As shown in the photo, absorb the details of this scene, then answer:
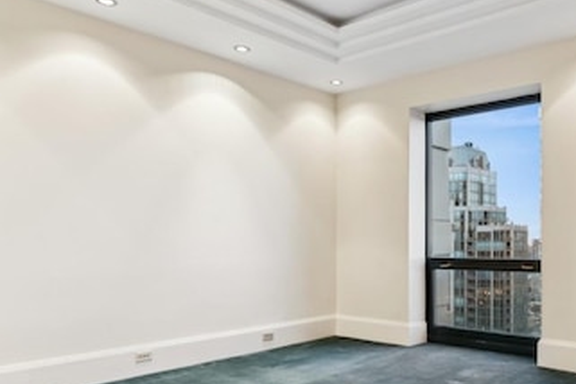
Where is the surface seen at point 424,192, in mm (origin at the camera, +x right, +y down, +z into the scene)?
(1378, 7, 5373)

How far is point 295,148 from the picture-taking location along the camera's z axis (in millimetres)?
5504

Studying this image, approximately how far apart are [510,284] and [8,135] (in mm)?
3939

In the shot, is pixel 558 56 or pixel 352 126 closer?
pixel 558 56

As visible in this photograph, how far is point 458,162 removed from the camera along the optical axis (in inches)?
208

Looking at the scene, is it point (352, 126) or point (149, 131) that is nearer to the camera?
point (149, 131)

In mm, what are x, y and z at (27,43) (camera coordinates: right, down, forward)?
(-1621, -932, 4103)

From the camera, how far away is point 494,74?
460 cm

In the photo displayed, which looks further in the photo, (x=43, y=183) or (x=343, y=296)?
(x=343, y=296)

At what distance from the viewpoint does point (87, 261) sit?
4229mm

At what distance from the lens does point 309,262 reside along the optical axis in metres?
5.53

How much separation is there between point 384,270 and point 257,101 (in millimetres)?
1998

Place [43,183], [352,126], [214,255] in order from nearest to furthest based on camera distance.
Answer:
[43,183] < [214,255] < [352,126]

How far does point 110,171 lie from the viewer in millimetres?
4376

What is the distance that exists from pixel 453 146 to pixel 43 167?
11.4 ft

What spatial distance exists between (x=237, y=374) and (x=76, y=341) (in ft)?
3.69

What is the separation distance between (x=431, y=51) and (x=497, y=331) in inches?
100

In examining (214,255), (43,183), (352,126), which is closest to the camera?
(43,183)

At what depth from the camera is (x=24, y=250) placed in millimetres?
3983

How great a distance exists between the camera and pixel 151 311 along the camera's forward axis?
177 inches

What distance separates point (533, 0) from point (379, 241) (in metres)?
2.66

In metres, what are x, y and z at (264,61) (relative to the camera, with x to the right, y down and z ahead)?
(-0.16, -1.12, 5.10)

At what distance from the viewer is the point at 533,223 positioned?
4475 millimetres
